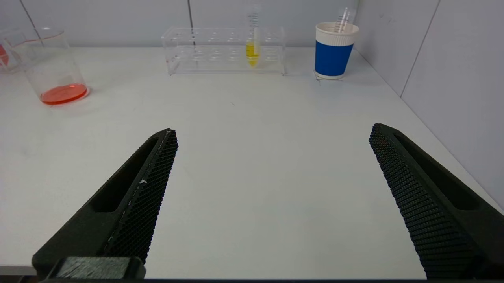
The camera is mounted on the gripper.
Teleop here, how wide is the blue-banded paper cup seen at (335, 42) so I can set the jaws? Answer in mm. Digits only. 63
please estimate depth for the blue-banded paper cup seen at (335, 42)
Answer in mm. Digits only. 450
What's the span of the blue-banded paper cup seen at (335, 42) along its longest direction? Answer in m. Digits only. 0.092
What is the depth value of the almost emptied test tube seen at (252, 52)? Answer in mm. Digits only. 499
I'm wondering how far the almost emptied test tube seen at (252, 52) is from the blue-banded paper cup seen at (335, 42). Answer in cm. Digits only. 15.3
